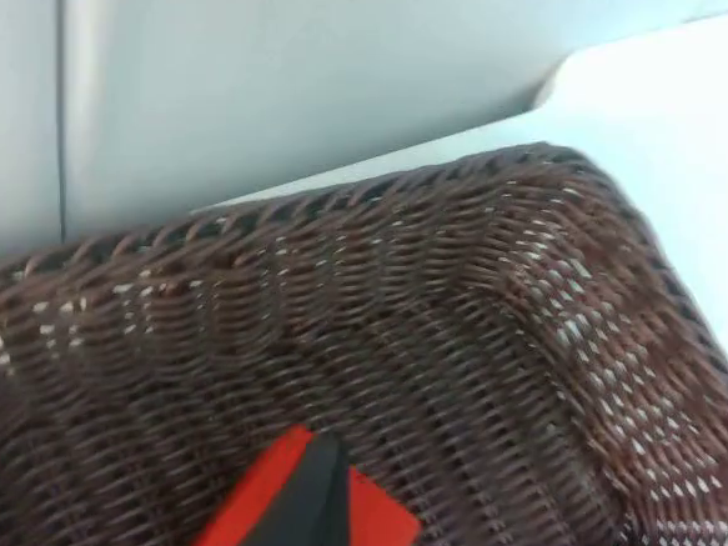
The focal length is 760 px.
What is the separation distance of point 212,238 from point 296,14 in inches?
3.98

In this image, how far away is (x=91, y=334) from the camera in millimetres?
245

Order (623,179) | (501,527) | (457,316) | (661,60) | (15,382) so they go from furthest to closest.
(661,60) > (623,179) > (457,316) > (501,527) > (15,382)

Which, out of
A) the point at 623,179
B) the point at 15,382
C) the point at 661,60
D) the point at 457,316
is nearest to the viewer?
the point at 15,382

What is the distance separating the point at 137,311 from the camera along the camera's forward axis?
247 mm

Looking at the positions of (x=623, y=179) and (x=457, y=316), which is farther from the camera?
(x=623, y=179)

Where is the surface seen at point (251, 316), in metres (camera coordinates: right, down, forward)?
(-0.041, 0.016, 0.276)

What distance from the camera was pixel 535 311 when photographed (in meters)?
0.329

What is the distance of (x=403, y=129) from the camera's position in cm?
40.4

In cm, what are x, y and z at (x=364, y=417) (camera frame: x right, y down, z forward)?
(0.0, 5.6, 29.4)

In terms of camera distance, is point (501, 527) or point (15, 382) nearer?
point (15, 382)

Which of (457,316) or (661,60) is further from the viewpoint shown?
(661,60)

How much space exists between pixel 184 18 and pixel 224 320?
10.4cm

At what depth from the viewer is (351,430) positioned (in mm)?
289

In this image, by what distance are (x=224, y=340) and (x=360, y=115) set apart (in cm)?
14.6

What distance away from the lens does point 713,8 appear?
0.496 meters

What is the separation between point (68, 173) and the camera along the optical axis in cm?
30.0

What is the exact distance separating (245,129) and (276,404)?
0.123 m

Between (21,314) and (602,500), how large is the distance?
7.17 inches

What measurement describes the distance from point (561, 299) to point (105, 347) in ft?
0.598

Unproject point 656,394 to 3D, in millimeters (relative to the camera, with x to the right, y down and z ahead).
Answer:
(115, 48, 301)

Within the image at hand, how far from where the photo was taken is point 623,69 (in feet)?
1.498

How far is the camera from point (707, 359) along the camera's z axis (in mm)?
291
